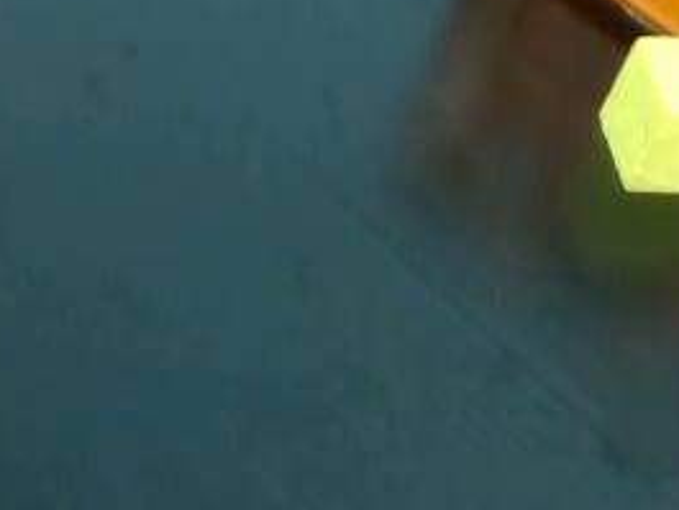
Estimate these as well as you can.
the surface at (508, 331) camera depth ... 470mm
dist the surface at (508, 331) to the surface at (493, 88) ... 106mm
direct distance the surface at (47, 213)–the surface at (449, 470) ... 140mm
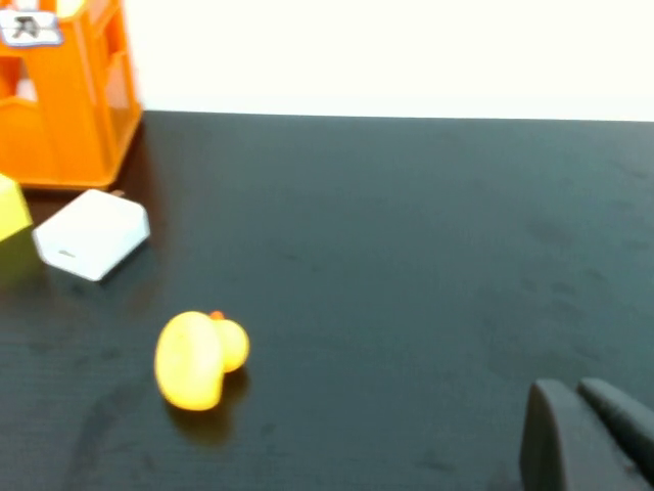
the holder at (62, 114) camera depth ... 442mm
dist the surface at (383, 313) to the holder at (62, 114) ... 266mm
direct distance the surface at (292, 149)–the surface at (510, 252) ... 212mm
